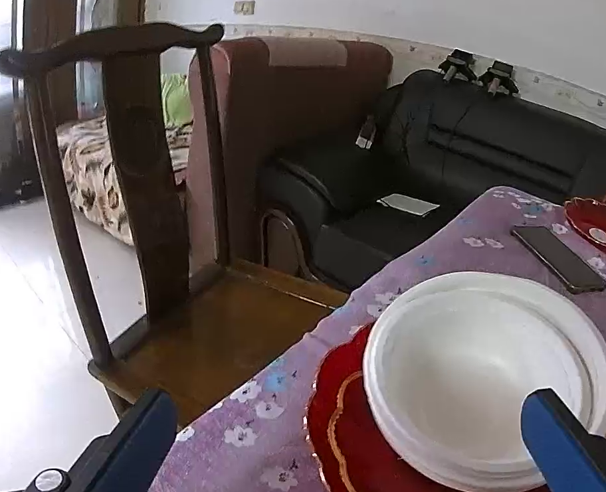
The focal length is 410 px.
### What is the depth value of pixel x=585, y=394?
7.1 in

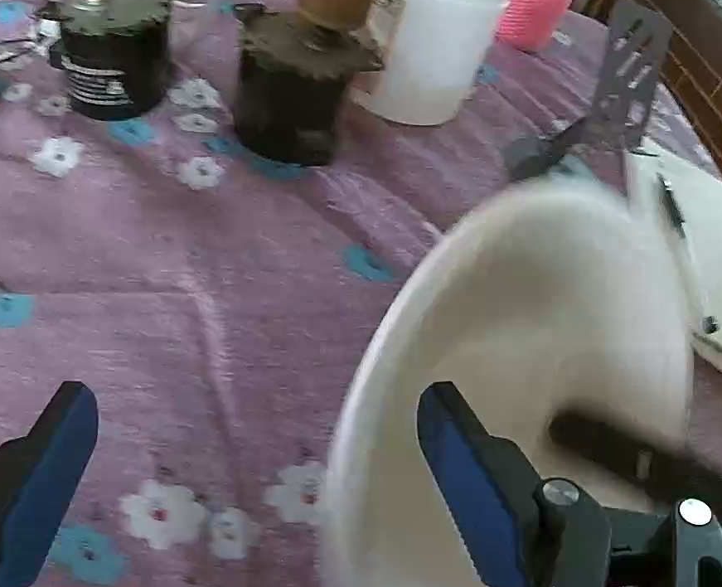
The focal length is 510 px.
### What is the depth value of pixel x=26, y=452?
3.2 in

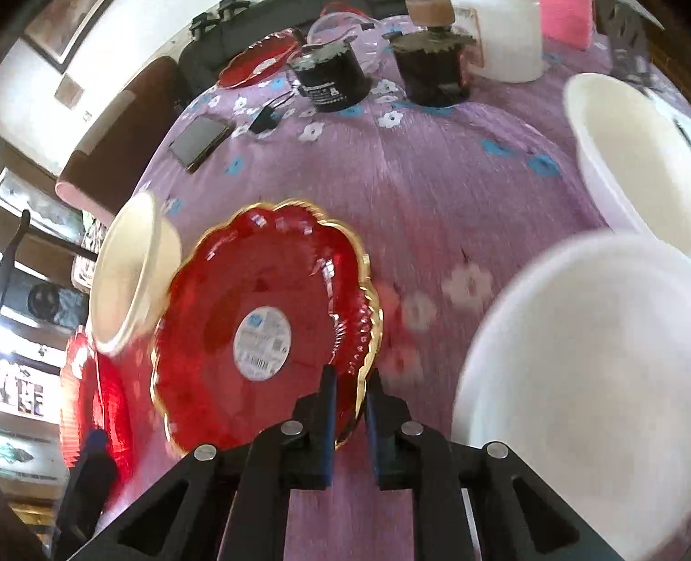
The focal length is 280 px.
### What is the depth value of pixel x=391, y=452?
2.7 in

